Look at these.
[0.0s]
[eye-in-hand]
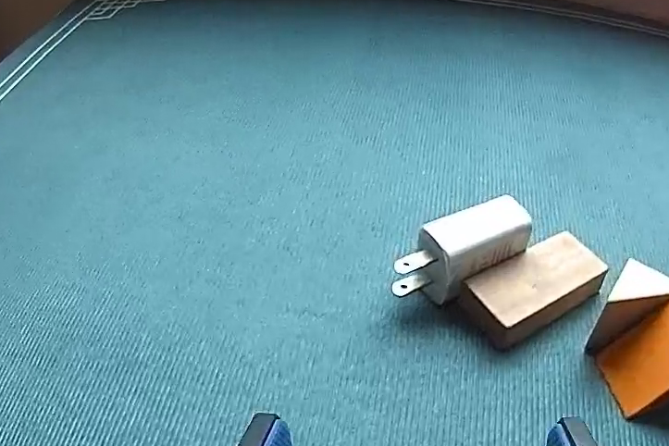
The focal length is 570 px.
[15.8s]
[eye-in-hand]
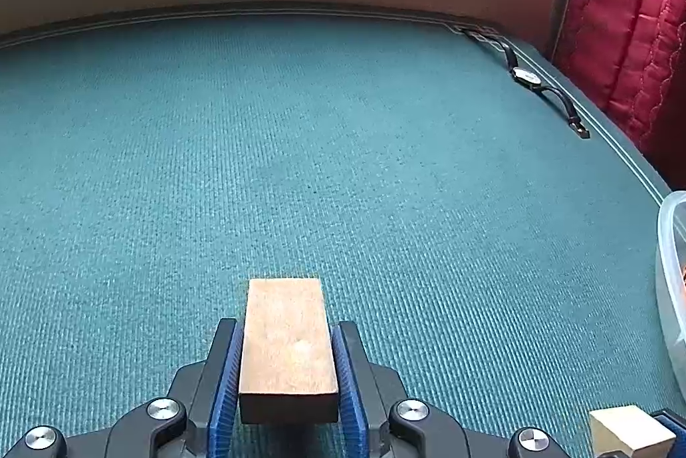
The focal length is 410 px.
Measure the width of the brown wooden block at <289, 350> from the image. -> Measured across, the brown wooden block at <289, 350> comes to 2.6 cm.
